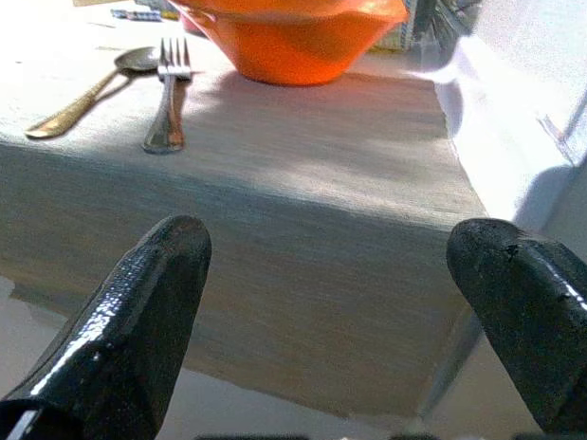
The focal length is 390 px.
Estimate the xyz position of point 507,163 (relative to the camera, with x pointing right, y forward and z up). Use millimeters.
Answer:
(89, 157, 23)

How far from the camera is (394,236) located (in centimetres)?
15.8

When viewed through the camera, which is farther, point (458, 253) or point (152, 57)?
point (152, 57)

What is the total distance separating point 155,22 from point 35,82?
0.311 m

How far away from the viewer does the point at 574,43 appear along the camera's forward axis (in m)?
0.147

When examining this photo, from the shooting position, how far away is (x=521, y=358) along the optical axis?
7.6 centimetres

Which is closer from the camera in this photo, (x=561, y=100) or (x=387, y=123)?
(x=561, y=100)

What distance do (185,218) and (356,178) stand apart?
3.97 inches

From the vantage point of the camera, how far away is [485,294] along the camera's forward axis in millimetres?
85

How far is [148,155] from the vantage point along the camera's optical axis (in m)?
0.187

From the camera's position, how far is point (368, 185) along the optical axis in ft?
0.567

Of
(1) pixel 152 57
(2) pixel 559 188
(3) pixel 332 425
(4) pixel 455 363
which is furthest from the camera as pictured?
(1) pixel 152 57

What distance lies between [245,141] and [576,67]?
0.485ft

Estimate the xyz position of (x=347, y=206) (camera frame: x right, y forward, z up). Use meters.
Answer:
(0.022, 0.159, 0.006)

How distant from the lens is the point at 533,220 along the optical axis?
14.0cm

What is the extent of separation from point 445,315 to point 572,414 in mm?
114

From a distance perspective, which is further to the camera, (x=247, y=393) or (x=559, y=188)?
(x=247, y=393)

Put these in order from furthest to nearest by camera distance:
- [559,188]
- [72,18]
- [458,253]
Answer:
[72,18]
[559,188]
[458,253]

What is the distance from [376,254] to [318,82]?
0.607 feet

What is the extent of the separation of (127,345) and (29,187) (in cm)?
19.1

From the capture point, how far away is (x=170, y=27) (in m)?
0.496

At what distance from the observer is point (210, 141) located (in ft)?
0.673

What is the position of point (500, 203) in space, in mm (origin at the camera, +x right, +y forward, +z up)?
(82, 151, 7)
